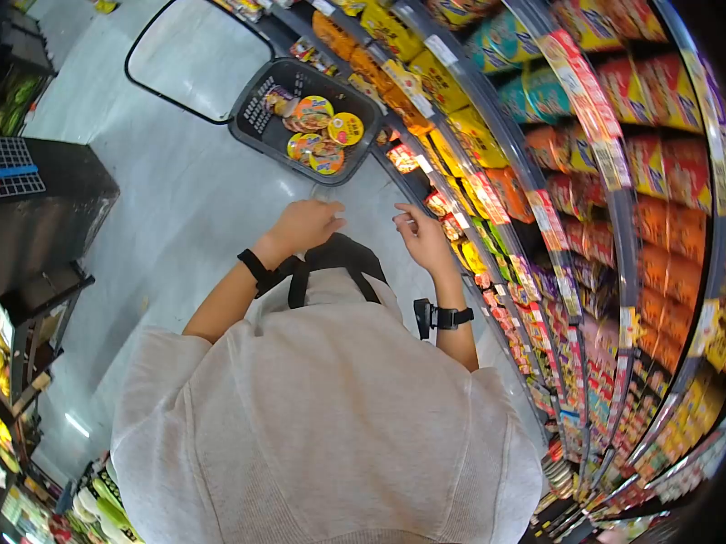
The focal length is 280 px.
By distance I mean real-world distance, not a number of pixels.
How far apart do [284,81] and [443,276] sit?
44.30 inches

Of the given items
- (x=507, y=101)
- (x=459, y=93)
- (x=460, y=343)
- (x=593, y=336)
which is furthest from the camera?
(x=593, y=336)

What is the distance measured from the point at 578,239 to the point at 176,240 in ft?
5.767

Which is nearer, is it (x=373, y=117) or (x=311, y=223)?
(x=311, y=223)

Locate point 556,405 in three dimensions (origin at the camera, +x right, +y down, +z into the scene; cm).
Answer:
(182.2, 121.4, 190.1)

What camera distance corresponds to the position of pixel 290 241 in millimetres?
433

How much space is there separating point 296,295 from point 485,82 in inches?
25.14

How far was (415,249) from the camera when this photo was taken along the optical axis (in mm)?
491

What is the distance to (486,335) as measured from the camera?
212.0 centimetres

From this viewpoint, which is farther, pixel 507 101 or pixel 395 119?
pixel 395 119

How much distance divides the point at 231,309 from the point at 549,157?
73.7 cm

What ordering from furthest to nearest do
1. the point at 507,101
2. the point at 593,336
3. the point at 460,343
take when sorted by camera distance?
the point at 593,336
the point at 507,101
the point at 460,343

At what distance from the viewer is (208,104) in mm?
1161

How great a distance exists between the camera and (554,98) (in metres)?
0.381

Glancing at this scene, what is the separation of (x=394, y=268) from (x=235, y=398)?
5.008 ft

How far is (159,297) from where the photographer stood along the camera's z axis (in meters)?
1.319

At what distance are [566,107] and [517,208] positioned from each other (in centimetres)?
47.9

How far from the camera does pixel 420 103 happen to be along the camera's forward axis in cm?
75.8

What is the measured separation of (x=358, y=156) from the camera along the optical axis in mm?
989

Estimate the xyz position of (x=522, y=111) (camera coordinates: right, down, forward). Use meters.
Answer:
(0.380, -0.368, 0.490)

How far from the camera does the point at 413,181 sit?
1400mm

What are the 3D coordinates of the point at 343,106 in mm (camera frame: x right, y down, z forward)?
(-69, -704, 1037)

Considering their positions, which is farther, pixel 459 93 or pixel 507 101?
pixel 459 93
